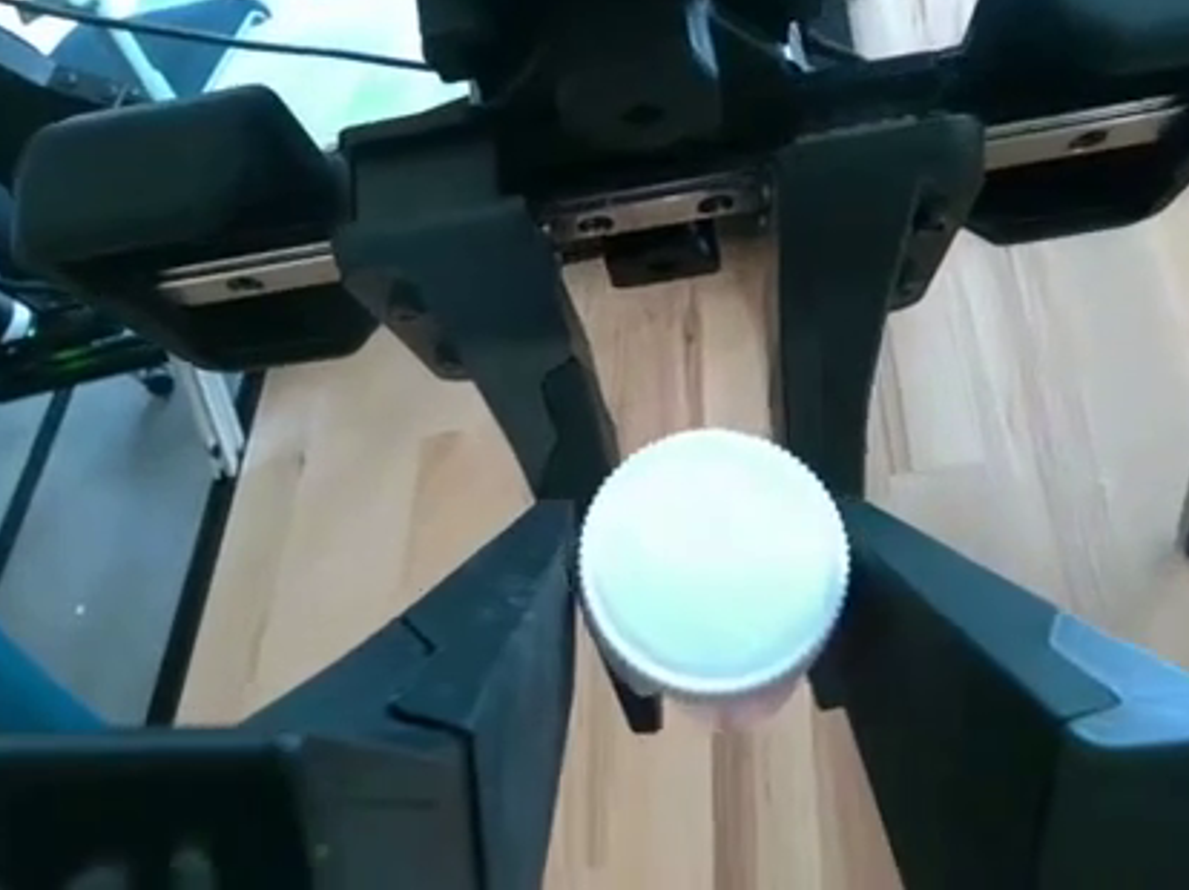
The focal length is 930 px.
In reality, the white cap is 2.6 centimeters wide.
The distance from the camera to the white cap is 8.8 centimeters.
